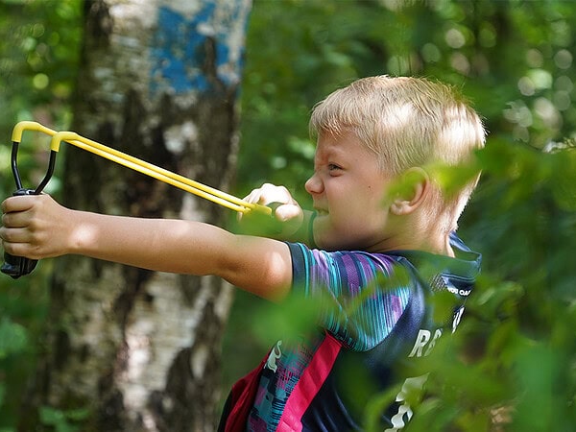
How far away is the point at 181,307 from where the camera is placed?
5.85 metres

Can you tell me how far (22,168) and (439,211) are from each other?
4.39m

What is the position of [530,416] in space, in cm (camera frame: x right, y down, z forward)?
(21, 18, 167)

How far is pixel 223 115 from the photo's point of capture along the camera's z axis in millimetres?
5919

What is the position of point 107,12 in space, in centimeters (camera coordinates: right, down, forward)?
(-55, -62, 569)

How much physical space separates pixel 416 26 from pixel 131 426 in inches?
86.4

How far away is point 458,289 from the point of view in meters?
3.60

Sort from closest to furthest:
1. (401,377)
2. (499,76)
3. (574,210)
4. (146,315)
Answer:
(574,210), (401,377), (146,315), (499,76)

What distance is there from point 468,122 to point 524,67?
572cm

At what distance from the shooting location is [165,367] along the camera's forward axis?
582 cm

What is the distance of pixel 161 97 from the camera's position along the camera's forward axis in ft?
18.7

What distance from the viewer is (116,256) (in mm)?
3296

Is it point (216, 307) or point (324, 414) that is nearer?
point (324, 414)

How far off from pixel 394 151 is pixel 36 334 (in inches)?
157

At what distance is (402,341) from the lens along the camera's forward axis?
11.7 feet

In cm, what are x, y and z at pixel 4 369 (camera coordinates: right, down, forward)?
(-108, 58, 712)

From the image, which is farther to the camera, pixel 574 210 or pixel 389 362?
pixel 389 362

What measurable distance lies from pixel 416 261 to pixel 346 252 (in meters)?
0.13

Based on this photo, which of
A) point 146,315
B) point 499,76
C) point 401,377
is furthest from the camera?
point 499,76

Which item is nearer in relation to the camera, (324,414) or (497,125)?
(324,414)

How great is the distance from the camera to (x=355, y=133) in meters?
3.73

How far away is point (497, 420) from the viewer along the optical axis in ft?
6.96

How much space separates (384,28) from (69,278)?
2.77 metres
